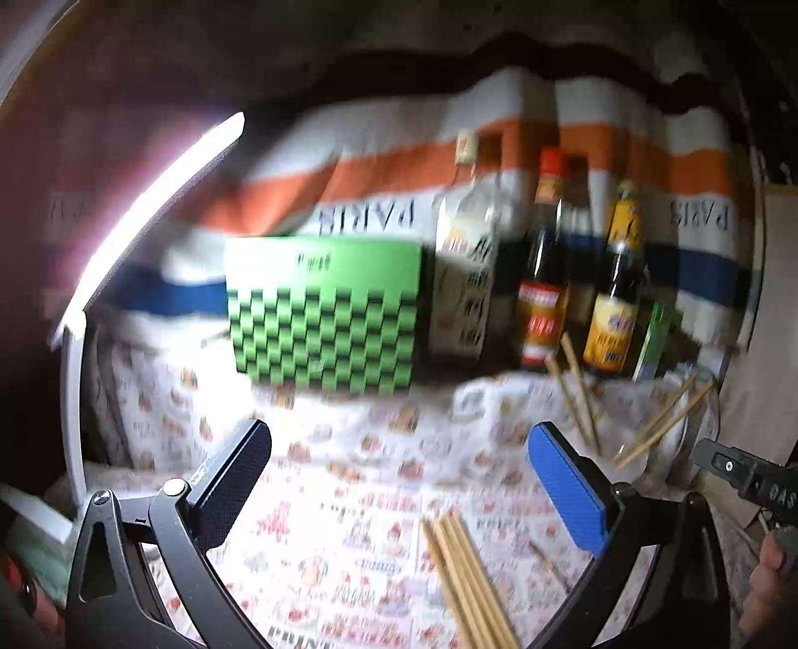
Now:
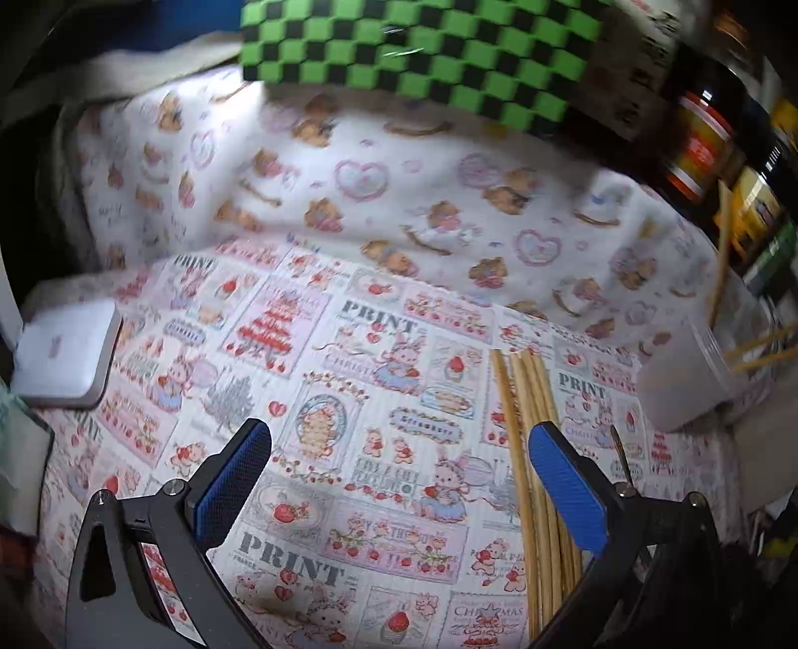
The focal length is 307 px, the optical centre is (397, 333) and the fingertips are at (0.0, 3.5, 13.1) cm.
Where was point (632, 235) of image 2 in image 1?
[497, 415]
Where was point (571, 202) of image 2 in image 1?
[445, 413]
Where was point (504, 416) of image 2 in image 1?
[431, 555]
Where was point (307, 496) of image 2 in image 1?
[308, 606]
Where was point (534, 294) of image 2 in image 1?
[447, 473]
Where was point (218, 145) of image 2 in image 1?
[225, 405]
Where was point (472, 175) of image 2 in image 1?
[378, 417]
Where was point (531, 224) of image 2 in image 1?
[425, 434]
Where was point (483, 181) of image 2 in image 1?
[385, 418]
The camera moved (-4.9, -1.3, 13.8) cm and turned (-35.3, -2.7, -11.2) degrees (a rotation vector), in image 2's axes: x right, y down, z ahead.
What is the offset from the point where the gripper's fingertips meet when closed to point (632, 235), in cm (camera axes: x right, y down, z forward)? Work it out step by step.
Match in image 1: (497, 415)
Lens distortion: too large to triangulate
Estimated depth ≈ 16.7 cm
Right of the camera ≈ 17.3 cm
Down from the camera ≈ -7.2 cm
From the fingertips = (right, down, depth) - fingertips = (17.3, -7.2, 16.7) - (0.0, 3.5, 13.1) = (17.3, -10.7, 3.6) cm
Would closing now pinch that exact spot? no
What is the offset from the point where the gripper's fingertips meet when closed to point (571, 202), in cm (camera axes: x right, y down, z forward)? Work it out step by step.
Match in image 1: (445, 413)
Lens distortion: too large to triangulate
Estimated depth ≈ 16.6 cm
Right of the camera ≈ 11.6 cm
Down from the camera ≈ -8.6 cm
From the fingertips = (right, down, depth) - fingertips = (11.6, -8.6, 16.6) - (0.0, 3.5, 13.1) = (11.6, -12.1, 3.5) cm
Would closing now pinch that exact spot? no
